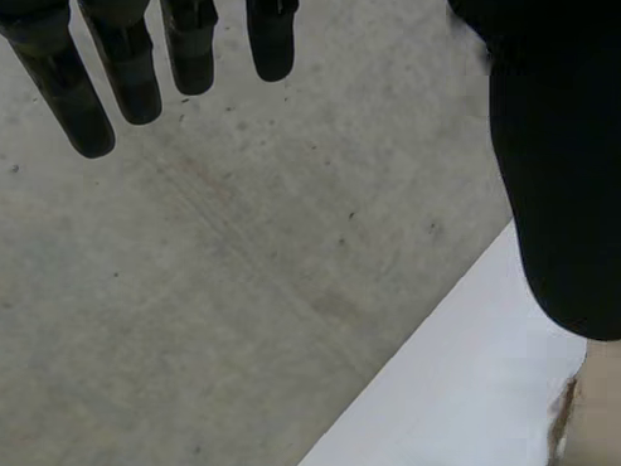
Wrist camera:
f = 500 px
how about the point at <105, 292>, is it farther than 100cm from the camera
no
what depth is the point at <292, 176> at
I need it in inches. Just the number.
25.9
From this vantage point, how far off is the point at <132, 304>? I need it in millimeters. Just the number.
576
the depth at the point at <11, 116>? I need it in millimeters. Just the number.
580
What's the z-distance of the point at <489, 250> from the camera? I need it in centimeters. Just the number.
69.3
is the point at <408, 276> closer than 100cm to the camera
yes
